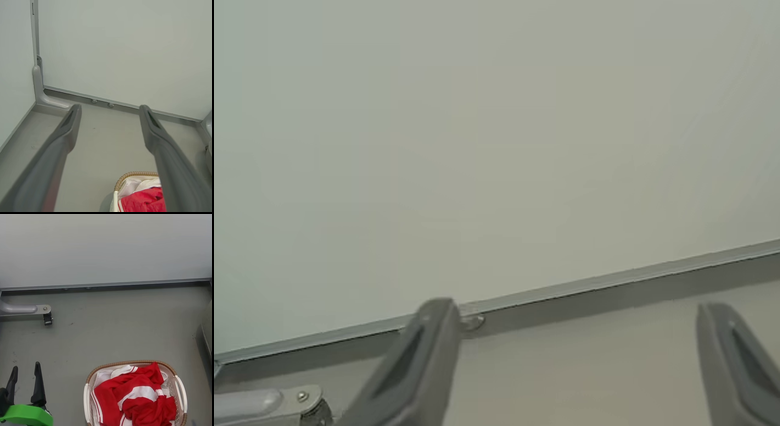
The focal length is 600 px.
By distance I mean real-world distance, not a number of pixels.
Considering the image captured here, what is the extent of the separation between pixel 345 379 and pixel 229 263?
0.686 ft

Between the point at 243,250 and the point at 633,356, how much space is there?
0.487 m

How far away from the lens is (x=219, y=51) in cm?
62.6

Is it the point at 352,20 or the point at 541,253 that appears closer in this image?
the point at 352,20

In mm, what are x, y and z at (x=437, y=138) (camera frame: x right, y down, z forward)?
(-61, -78, 648)

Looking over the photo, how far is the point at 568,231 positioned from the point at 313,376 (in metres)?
0.420

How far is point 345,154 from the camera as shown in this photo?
67.0 cm

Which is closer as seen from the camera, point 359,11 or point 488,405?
point 359,11

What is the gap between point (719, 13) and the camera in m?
0.552

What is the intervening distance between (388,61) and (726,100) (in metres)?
0.339

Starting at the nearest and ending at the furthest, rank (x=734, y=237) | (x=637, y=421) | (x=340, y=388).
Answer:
(x=637, y=421) < (x=734, y=237) < (x=340, y=388)

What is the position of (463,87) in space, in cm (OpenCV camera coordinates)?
(-3.1, -12.6, 61.8)

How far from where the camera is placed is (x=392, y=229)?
0.711 metres

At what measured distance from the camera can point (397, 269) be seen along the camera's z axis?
0.740 m

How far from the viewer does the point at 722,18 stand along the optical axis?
0.555 m

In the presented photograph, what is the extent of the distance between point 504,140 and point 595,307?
26.7 cm

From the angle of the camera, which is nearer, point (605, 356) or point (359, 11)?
point (359, 11)

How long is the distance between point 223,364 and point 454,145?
1.604 feet

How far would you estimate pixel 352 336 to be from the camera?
2.637 ft

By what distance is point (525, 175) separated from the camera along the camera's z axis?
65.8 centimetres

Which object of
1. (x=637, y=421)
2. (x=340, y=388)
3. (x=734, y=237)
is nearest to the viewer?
(x=637, y=421)

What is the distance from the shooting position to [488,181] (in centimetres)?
66.6

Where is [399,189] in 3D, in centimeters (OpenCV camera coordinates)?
(-10.8, -2.5, 68.5)
